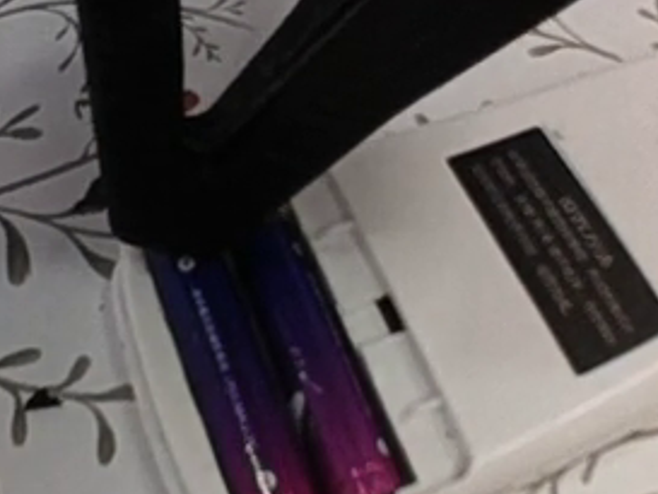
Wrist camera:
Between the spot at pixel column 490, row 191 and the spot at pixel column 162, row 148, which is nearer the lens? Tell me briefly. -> The spot at pixel column 162, row 148 is nearer.
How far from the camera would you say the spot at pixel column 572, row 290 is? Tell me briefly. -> Close to 107 mm.
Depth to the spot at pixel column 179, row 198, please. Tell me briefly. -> The depth is 98 mm.
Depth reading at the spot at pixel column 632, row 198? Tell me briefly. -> Its depth is about 116 mm.
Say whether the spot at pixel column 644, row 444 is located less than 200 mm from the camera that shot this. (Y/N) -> Y
